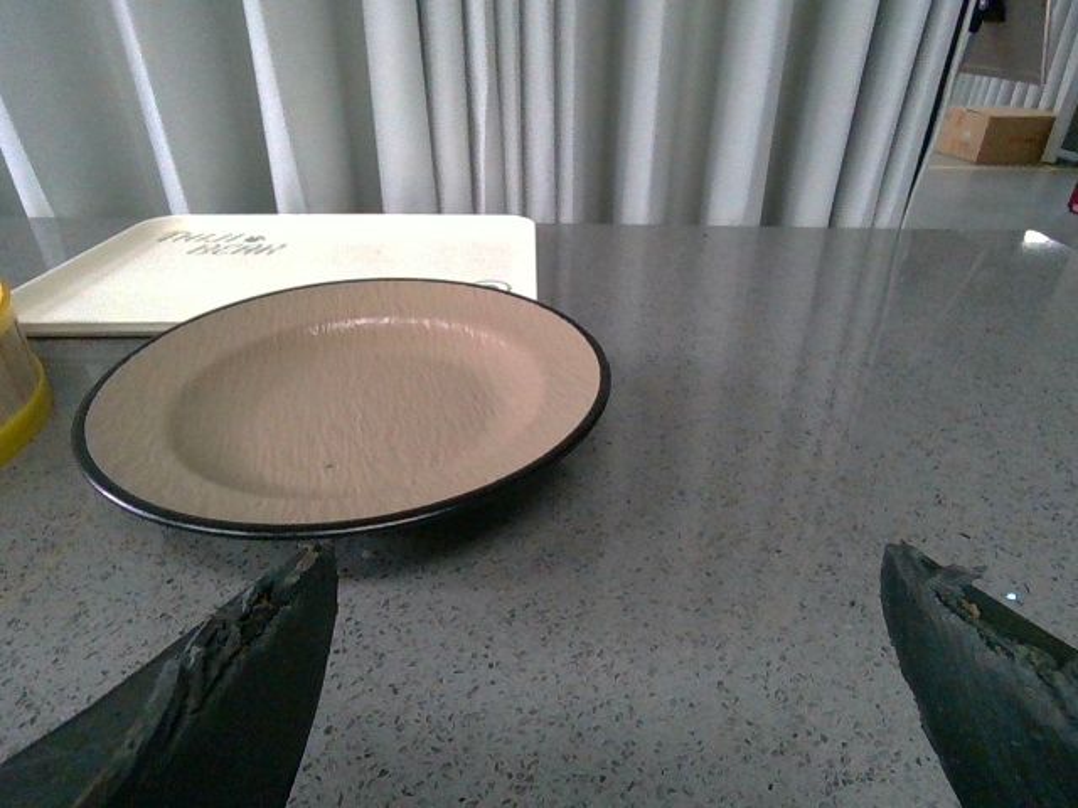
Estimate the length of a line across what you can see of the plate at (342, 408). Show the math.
Actual size ~ 21.4 cm
Opposite edges: (75, 446), (608, 369)
Size in pixels = sqrt((608 - 75)**2 + (446 - 369)**2) = 539 px
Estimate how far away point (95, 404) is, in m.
0.274
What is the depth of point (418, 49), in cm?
63.8
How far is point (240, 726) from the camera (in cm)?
7.4
